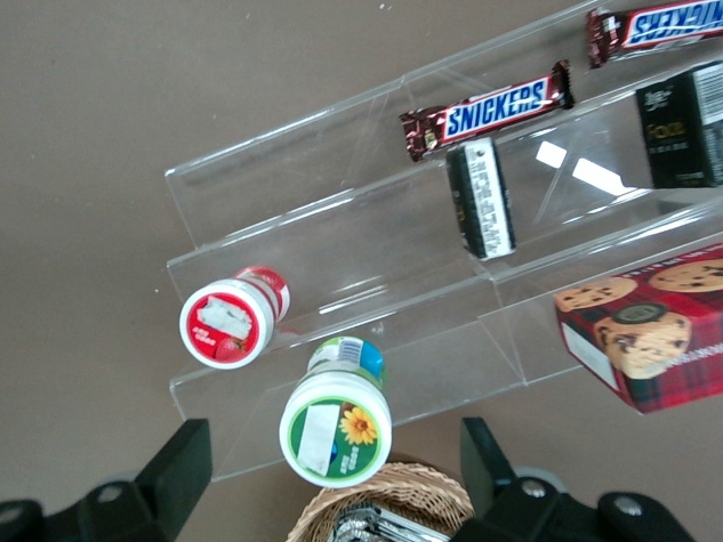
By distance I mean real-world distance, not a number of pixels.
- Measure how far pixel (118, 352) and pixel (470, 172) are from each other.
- 400mm
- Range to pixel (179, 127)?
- 420mm
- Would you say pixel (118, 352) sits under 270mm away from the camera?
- no
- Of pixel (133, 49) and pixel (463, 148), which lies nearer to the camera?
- pixel (463, 148)
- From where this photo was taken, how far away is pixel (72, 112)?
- 422mm
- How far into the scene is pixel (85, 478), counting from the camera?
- 486mm
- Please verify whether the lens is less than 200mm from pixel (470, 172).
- no
